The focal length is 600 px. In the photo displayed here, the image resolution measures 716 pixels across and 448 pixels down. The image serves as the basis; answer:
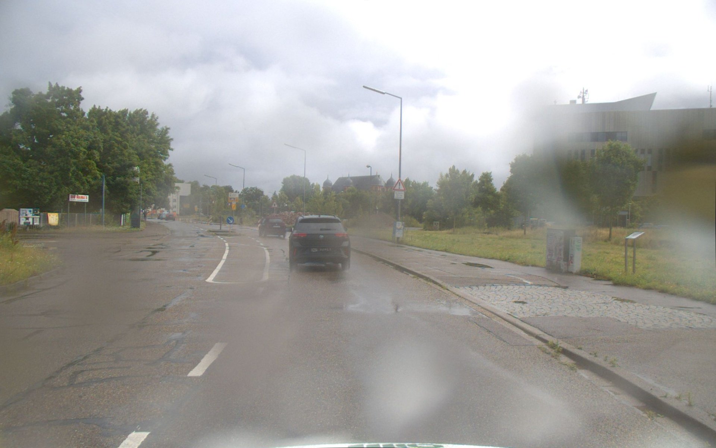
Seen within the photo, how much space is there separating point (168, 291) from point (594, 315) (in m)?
8.27

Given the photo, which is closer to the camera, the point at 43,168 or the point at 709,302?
the point at 709,302

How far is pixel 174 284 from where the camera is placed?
13467 mm

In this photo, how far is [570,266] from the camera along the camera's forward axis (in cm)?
1616

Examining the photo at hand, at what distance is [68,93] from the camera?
42.3m

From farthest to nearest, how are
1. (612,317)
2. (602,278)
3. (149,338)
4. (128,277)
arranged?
1. (128,277)
2. (602,278)
3. (612,317)
4. (149,338)

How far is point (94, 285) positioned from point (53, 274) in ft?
9.45

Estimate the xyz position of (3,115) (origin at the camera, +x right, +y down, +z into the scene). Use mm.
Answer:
(-23814, -6566, 39779)

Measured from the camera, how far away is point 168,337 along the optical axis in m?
7.78

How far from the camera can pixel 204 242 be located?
4512 centimetres

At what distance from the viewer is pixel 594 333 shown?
7.70 metres

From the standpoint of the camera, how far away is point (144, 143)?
67.3 meters

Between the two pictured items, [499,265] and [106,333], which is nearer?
[106,333]

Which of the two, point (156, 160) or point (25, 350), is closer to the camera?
point (25, 350)

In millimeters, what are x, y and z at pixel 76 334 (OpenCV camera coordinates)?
(-3818, 1441, 7989)

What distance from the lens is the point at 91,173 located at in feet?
149

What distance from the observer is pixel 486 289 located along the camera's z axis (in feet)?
41.5

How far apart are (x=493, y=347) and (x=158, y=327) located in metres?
4.56

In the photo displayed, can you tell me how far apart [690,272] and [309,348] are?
12.8 m

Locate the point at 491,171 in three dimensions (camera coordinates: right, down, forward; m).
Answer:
(15.88, -5.83, 74.75)

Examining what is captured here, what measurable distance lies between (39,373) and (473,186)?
60734 millimetres

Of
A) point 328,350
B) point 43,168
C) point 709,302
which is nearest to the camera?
point 328,350

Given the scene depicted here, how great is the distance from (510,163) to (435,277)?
3955cm
